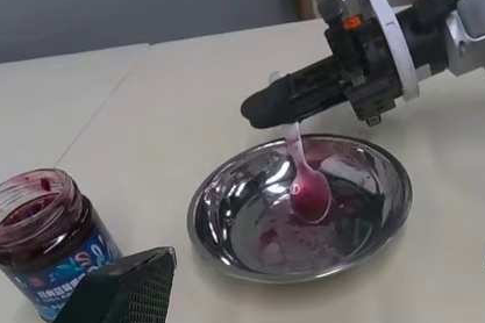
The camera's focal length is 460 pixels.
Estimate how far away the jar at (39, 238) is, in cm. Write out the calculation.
True size ≈ 5.4 cm
Opposite edges: (4, 270), (86, 198)
Size in pixels = √((86 − 4)² + (270 − 198)²) = 109 px
Distance = focal length × true size / size in pixels = 460 × 5.4 / 109 = 22.8 cm
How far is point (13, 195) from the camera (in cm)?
24.7
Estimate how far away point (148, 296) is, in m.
0.084
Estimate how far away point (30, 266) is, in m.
0.232
